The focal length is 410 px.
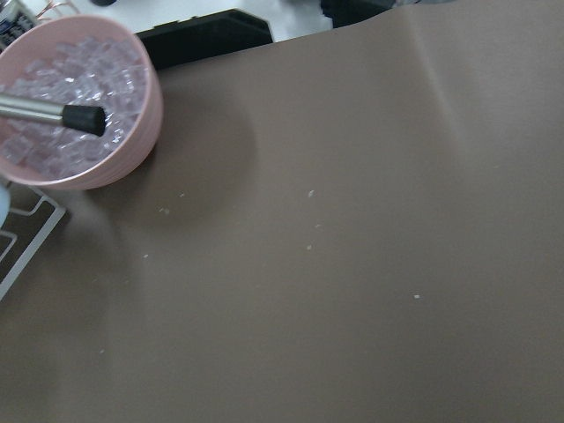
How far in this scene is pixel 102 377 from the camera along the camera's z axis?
1.394 ft

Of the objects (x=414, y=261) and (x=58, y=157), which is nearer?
(x=414, y=261)

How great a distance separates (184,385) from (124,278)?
0.13 metres

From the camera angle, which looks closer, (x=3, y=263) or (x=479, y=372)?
(x=479, y=372)

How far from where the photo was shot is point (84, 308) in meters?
0.45

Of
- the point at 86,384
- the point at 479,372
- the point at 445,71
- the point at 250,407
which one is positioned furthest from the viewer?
the point at 445,71

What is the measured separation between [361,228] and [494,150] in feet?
0.52

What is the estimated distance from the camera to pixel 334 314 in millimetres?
404

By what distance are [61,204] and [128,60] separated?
0.618 feet

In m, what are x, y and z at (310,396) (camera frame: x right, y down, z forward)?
(0.027, 0.172, 0.388)

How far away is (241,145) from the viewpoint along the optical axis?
1.544 ft

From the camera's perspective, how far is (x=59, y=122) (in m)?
0.41

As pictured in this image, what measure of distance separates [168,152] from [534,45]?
426 mm

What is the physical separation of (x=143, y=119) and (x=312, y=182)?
7.21 inches

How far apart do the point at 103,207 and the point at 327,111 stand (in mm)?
282

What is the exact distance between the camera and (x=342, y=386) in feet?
1.26

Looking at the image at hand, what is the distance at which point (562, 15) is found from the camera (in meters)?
0.45

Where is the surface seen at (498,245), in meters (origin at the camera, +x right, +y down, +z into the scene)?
(0.209, 0.030, 0.396)

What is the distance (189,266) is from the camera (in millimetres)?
442

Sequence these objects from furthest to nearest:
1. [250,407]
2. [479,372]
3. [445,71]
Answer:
[445,71]
[250,407]
[479,372]

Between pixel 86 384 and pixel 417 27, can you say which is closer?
pixel 86 384

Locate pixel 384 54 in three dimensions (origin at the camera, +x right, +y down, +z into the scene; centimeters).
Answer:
(11.8, -18.4, 47.2)

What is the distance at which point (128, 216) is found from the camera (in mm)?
470
